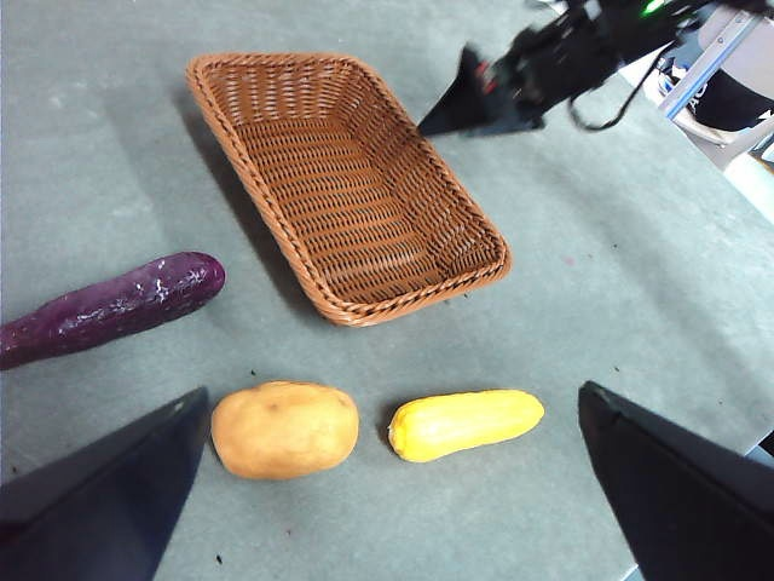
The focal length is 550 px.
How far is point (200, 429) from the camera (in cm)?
12.3
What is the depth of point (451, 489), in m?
0.40
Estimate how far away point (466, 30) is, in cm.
87.3
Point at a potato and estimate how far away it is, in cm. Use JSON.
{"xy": [286, 429], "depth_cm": 32.5}
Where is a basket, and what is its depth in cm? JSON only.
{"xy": [351, 182], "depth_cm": 55.2}
